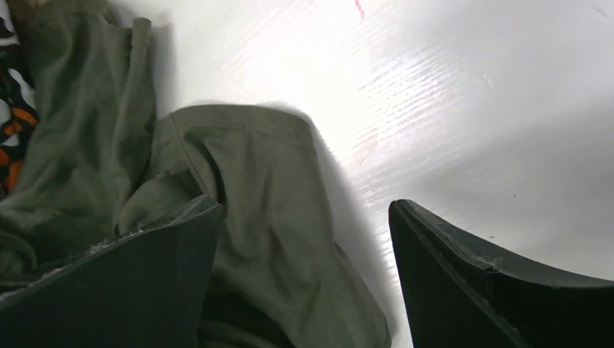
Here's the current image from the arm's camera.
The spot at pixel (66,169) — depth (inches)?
13.0 in.
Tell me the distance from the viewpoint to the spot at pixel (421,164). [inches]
8.6 in.
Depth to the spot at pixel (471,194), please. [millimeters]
208 mm.
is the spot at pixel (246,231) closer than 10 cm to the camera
No.
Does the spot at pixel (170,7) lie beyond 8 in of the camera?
Yes.
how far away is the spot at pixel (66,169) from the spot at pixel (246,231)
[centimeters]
19.7 cm.
